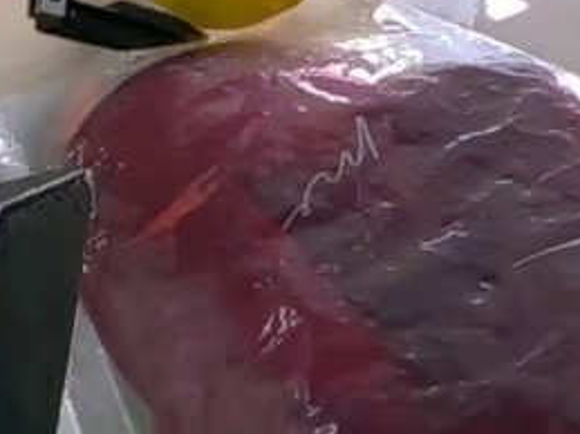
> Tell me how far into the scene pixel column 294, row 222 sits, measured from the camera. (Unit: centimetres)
Close to 22.8 centimetres.
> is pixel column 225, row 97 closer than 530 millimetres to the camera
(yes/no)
Yes
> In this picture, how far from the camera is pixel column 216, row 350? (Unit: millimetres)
Around 213 millimetres.
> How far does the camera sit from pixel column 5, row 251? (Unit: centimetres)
Its depth is about 7.4 centimetres.
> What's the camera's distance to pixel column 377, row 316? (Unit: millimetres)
Its depth is about 200 millimetres.
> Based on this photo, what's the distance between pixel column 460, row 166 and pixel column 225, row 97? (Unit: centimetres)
Around 8.1 centimetres, point to point.
